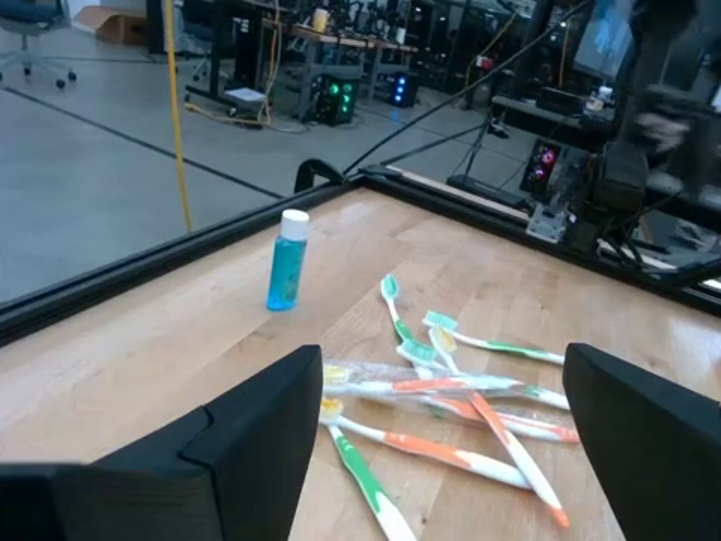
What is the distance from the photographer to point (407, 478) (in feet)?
1.011

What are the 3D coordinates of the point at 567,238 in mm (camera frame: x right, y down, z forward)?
(319, -50, 729)

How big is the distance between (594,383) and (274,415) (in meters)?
0.059

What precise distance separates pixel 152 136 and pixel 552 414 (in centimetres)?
375.0

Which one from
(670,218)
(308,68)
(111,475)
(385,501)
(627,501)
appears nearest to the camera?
(111,475)

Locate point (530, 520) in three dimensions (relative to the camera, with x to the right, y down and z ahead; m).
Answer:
(0.108, 0.159, 0.298)

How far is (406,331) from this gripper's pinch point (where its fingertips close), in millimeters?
350

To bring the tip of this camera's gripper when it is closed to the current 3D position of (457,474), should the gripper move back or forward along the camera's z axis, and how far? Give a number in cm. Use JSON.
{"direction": "forward", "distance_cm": 21.1}

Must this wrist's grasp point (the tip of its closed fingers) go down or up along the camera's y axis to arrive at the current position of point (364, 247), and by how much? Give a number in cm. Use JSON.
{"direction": "up", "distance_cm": 4.9}

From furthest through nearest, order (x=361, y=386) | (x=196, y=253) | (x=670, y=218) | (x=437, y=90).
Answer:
1. (x=437, y=90)
2. (x=670, y=218)
3. (x=196, y=253)
4. (x=361, y=386)

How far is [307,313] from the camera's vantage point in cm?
45.6

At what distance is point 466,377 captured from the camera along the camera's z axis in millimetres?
374

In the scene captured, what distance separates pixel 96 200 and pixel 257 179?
103.5 centimetres

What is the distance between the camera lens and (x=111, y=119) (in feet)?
12.228

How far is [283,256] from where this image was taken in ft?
1.403

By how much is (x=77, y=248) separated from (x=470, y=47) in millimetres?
4445

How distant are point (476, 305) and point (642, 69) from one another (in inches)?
16.40

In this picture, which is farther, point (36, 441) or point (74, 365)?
point (74, 365)

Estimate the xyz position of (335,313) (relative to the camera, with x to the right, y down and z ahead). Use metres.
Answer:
(-0.023, 0.041, 0.465)

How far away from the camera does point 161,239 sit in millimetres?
2307

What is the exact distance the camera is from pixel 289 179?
343.1cm

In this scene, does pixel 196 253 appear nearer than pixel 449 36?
Yes

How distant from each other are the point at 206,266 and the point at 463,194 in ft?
1.687

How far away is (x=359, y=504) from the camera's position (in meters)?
0.287

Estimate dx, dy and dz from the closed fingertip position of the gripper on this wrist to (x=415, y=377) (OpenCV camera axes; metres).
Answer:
(0.024, 0.062, 0.262)

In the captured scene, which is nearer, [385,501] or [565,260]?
[385,501]

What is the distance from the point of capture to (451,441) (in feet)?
1.127
